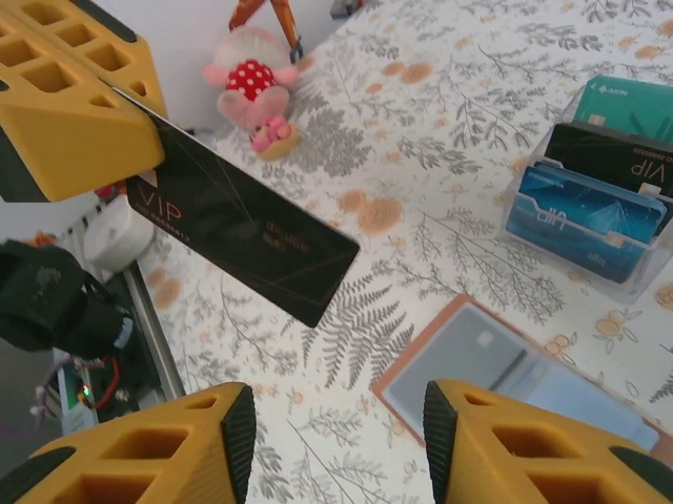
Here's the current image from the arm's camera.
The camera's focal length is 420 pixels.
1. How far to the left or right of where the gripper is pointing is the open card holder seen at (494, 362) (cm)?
Approximately 10.7 centimetres to the right.
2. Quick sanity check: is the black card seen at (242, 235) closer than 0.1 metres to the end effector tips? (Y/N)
Y
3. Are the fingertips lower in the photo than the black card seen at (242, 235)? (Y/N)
Y.
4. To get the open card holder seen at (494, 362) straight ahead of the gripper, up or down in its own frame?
Go down.
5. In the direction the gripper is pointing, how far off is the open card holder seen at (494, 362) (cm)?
Around 15.1 centimetres forward.
